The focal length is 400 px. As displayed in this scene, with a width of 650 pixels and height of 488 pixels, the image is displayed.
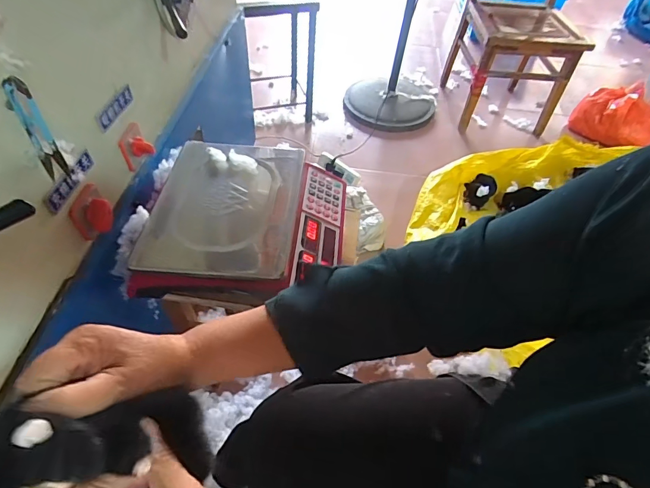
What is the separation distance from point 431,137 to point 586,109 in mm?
688

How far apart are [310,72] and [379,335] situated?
153.9cm

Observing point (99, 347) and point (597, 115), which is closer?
point (99, 347)

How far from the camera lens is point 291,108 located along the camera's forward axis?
67.45 inches

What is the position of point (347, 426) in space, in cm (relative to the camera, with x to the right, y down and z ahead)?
(2.5, 20.3, 44.8)

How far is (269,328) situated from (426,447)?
22.7 cm

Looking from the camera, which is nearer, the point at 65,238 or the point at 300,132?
the point at 65,238

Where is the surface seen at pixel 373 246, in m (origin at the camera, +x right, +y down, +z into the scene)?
(0.159, 0.008, 1.305)

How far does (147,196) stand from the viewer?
0.675m

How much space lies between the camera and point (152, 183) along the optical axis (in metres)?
0.700

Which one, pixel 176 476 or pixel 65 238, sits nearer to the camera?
pixel 176 476

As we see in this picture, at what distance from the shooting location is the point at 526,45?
60.80 inches

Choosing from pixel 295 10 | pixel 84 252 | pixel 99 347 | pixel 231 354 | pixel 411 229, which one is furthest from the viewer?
pixel 295 10

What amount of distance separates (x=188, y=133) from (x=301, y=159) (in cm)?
103.2

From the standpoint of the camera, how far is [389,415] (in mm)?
444

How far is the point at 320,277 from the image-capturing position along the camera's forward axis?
1.190ft

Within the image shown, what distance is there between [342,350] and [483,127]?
176.1 cm

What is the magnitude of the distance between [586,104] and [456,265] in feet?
6.129

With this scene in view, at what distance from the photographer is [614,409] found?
0.187 meters

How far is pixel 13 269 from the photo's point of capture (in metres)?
0.456

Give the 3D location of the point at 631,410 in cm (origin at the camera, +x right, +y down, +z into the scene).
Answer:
(14.1, 7.6, 18.0)

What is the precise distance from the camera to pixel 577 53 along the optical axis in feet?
5.053

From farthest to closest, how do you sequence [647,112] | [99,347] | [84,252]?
[647,112] > [84,252] > [99,347]
